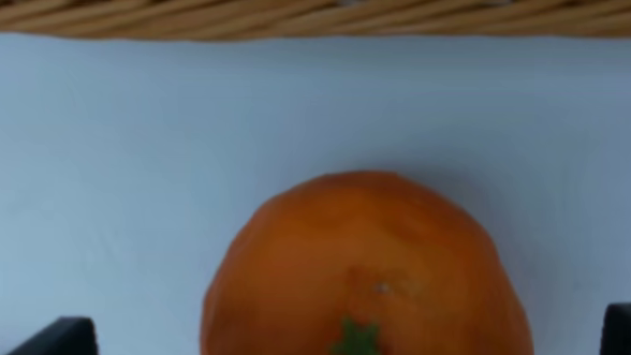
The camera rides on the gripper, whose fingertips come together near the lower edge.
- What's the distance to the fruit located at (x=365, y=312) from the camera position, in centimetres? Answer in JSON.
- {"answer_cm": 13.7}
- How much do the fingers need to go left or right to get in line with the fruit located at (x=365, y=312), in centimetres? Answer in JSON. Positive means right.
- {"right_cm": 0.4}
